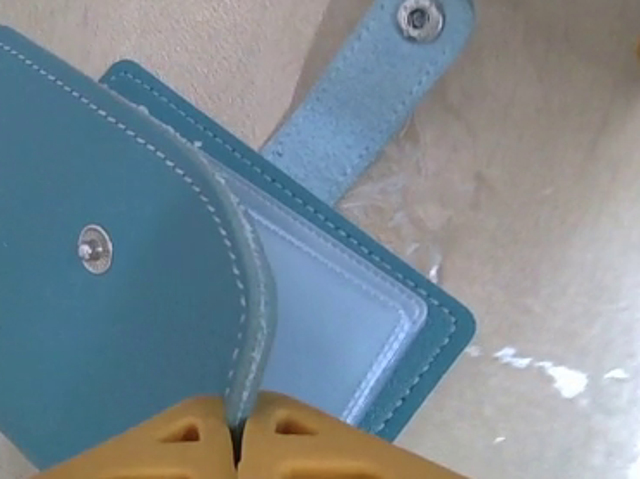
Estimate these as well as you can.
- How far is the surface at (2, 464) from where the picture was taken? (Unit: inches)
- 5.8 inches
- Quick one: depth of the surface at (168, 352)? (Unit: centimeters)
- 10.2 centimeters
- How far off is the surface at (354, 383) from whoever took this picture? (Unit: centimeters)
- 13.9 centimeters
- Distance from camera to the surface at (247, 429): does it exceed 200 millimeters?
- no
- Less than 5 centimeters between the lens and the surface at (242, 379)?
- no
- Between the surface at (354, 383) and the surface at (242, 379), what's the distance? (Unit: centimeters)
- 5.3 centimeters
